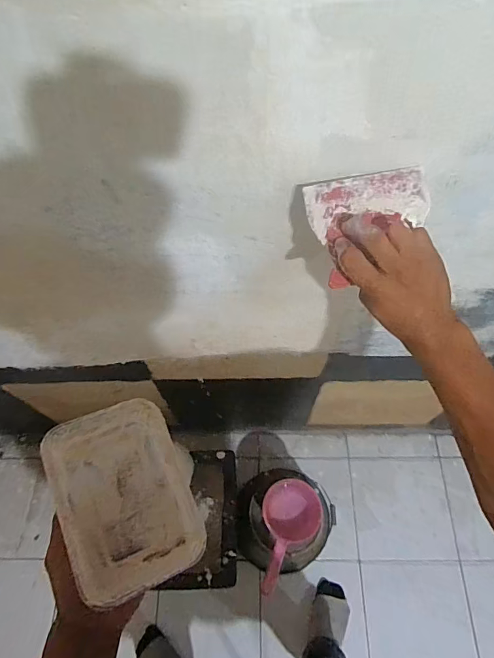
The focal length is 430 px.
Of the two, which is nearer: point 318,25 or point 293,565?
point 318,25

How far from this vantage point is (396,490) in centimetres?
135.2

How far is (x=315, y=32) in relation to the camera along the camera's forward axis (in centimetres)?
32.2

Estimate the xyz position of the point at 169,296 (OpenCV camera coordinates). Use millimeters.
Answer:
(-122, -51, 671)

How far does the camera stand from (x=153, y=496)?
0.456m

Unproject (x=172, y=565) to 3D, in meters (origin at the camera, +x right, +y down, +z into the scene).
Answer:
(-0.075, 0.237, 0.428)

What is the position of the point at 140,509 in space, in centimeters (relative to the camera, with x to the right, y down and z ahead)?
(-11.1, 18.9, 44.7)

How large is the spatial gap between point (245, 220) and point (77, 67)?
0.225 metres

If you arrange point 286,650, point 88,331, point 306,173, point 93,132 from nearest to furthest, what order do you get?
1. point 93,132
2. point 306,173
3. point 88,331
4. point 286,650

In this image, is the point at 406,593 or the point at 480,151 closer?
the point at 480,151

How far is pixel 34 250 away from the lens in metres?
0.557

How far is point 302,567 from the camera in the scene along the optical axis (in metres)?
1.239

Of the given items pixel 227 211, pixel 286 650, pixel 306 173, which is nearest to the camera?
pixel 306 173

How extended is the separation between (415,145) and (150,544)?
47.5 centimetres

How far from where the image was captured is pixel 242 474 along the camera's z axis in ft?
4.545

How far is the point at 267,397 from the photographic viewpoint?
1417 millimetres

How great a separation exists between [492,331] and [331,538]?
0.840 metres

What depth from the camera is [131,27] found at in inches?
12.65

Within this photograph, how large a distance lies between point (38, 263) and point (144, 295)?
0.502 feet

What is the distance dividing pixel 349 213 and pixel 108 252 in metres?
0.312

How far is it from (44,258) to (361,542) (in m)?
1.202

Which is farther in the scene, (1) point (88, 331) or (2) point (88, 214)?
(1) point (88, 331)

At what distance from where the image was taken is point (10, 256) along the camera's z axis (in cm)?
57.3
